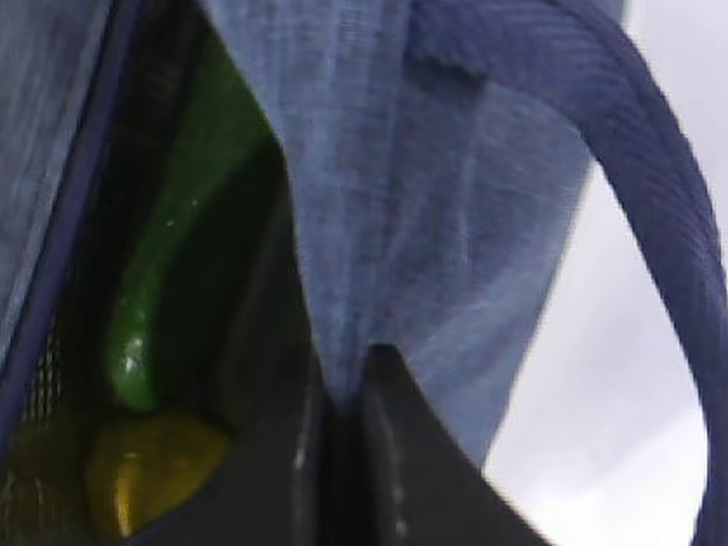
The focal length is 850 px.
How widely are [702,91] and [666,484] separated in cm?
14.9

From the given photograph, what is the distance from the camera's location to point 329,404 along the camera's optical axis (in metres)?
0.102

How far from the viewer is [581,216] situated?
332mm

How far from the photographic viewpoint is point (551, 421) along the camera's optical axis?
33.1cm

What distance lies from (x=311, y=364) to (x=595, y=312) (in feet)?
0.791

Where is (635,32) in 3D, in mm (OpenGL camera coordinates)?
(105, 94, -331)

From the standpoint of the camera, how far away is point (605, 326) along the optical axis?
1.083 ft

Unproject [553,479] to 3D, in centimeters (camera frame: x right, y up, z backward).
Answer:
(7.2, -7.8, -33.1)

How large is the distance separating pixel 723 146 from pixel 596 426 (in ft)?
0.383

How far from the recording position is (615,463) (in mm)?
329

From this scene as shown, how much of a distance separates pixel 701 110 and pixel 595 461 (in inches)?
5.50

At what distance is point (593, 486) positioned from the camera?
33.0 cm

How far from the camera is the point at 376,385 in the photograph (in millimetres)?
103

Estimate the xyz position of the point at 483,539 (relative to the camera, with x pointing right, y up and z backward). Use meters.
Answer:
(0.010, -0.023, -0.074)

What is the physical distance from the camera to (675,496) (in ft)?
1.073

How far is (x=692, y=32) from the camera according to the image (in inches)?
12.96
